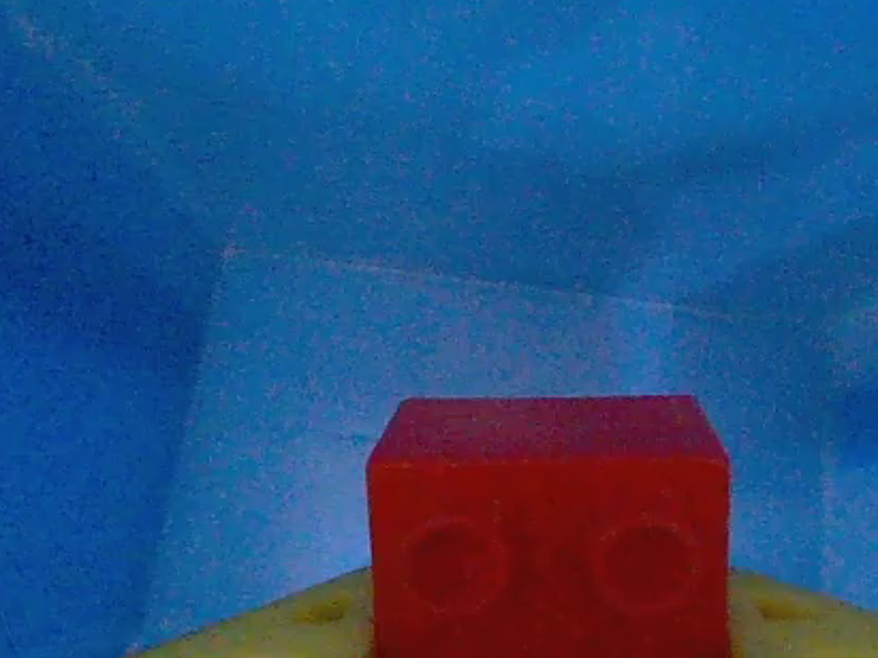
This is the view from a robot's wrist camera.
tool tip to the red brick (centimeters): 2
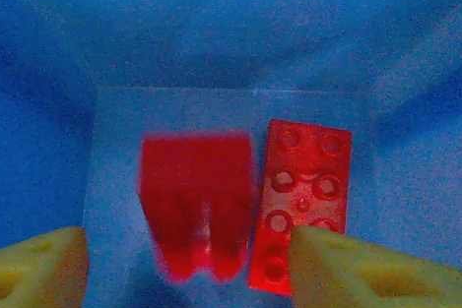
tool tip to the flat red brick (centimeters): 7
